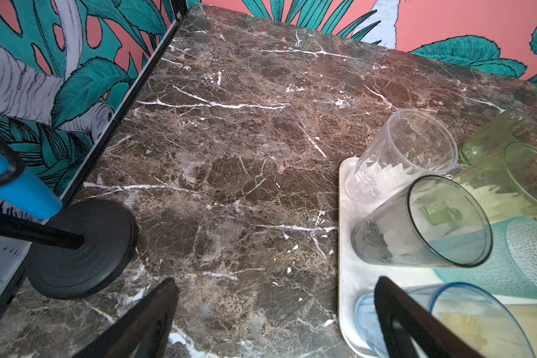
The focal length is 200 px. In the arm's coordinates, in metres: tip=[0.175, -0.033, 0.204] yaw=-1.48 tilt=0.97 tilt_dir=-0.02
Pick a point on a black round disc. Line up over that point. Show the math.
Black round disc: pixel (68, 274)
Spot straight below the gripper: (251, 287)
Error right in the image ≈ -0.216 m
Error up in the image ≈ 0.013 m
Image right, in the arm's axes = (cos(yaw), sin(yaw)) = (cos(-1.48), sin(-1.48)) = (0.091, -0.996)
Image up, in the arm's axes = (-sin(yaw), cos(yaw)) = (0.996, 0.091)
Move = error right × image right + error up × image up = -0.216 × (0.091, -0.996) + 0.013 × (0.996, 0.091) = (-0.007, 0.216) m
Target = tip + move = (0.175, -0.033) + (-0.007, 0.216) = (0.168, 0.183) m
Length of the move = √((-0.007)² + 0.216²) = 0.216 m
Lined up before moving (within 0.02 m)? 0.216 ≥ 0.02, so no
